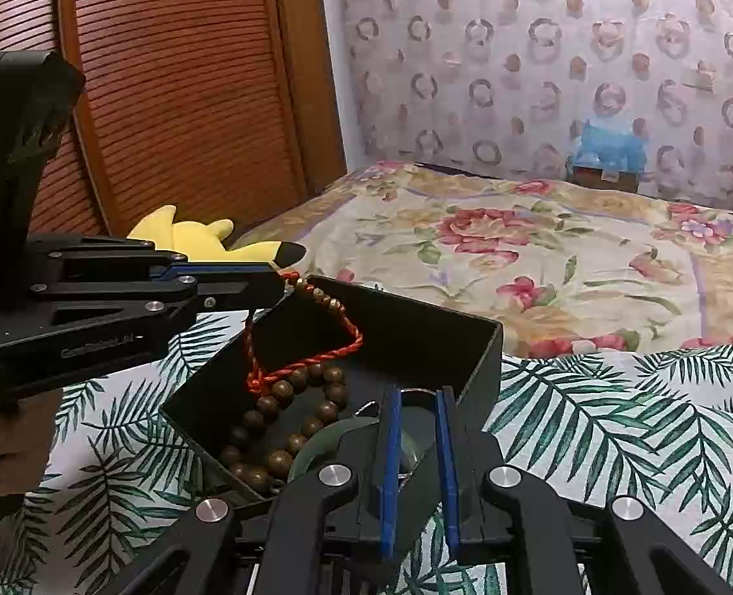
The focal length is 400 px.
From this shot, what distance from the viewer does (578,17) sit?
1.26m

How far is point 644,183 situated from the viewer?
1.49 meters

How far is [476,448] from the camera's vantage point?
0.288 ft

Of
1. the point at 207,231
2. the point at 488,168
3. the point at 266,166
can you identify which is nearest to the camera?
the point at 207,231

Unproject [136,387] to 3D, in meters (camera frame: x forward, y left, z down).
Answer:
(0.283, 0.193, 0.072)

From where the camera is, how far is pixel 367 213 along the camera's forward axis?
3.856ft

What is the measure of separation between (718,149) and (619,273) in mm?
1253

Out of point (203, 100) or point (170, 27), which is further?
point (203, 100)

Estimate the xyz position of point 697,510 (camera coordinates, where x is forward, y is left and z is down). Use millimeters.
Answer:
(121, -157, 106)

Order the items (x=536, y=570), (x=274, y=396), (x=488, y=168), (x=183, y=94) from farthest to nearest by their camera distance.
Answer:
(x=488, y=168) → (x=183, y=94) → (x=274, y=396) → (x=536, y=570)

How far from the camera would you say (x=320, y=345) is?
0.864 ft

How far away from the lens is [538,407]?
20.3 cm

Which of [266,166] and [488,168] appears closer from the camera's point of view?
[266,166]

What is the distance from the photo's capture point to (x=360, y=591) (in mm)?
141

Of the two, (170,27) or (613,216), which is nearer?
(170,27)

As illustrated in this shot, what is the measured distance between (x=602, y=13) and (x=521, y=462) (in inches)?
76.57

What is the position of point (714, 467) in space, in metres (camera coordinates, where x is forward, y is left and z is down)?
(0.134, -0.181, 0.092)

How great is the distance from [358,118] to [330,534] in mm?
2403

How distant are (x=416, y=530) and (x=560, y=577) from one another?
0.12m

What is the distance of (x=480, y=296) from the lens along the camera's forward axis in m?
0.76

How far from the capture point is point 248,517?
7.3 cm

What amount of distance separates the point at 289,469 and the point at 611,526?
158 mm

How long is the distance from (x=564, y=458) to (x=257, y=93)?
128.5 cm
